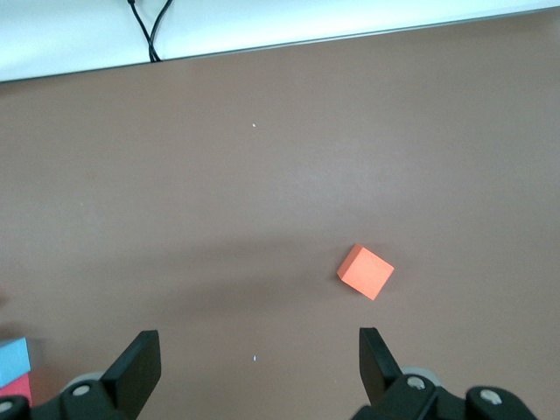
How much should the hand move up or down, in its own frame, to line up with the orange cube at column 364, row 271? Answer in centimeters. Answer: It's 7.5 cm down in the gripper's frame.
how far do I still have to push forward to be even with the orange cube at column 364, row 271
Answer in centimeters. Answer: Estimated 35.4 cm.
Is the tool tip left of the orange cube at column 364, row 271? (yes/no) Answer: yes
